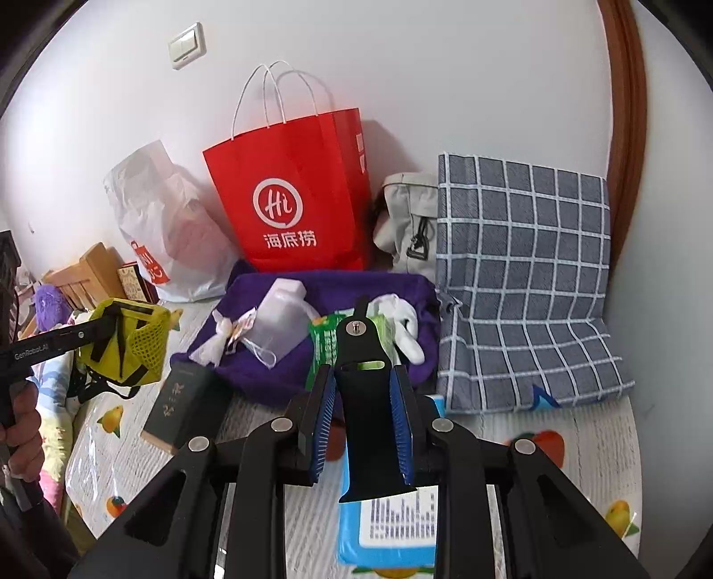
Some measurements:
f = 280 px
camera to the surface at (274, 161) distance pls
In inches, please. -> 13.1
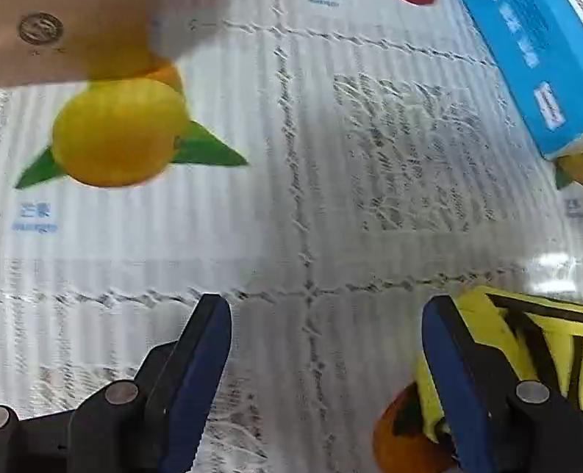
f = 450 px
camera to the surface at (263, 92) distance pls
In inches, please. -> 7.1
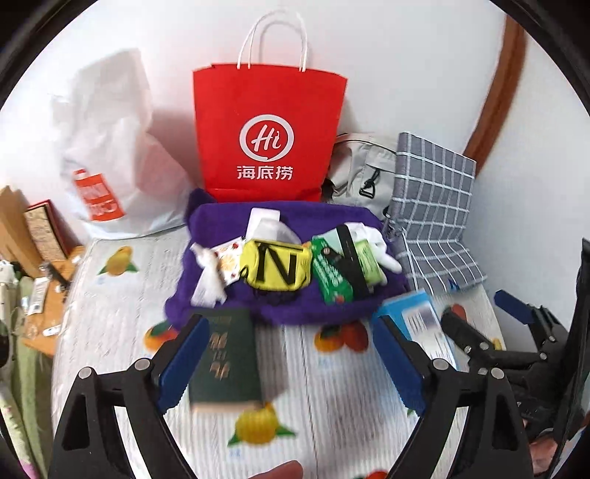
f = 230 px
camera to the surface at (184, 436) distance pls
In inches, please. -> 7.5
